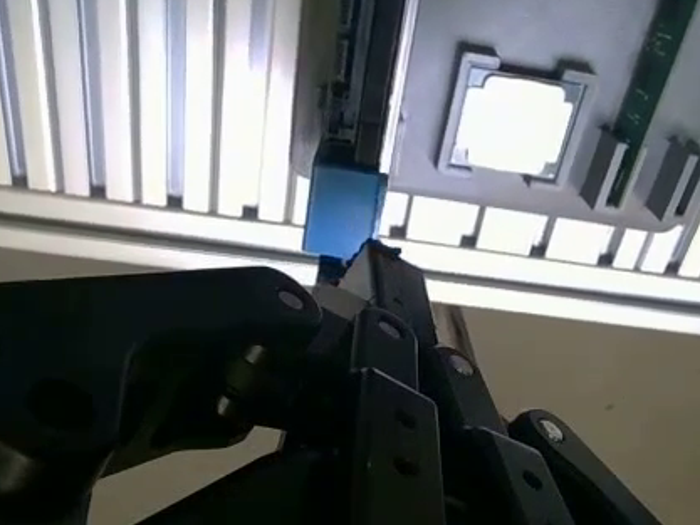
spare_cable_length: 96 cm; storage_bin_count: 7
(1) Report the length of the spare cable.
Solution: The spare cable is 96 cm long.
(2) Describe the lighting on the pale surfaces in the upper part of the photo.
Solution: The lighting is harsh, leaving several pale surfaces overexposed.
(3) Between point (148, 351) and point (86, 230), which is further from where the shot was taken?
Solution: point (86, 230)
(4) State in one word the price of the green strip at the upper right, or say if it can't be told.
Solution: Unknown
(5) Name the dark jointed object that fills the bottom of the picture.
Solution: It is a black robotic gripper with jointed fingers.
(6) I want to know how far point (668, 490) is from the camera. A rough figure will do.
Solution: 1.41 meters
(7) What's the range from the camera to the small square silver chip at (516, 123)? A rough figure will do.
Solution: 0.32 meters
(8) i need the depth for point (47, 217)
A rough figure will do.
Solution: 0.37 meters
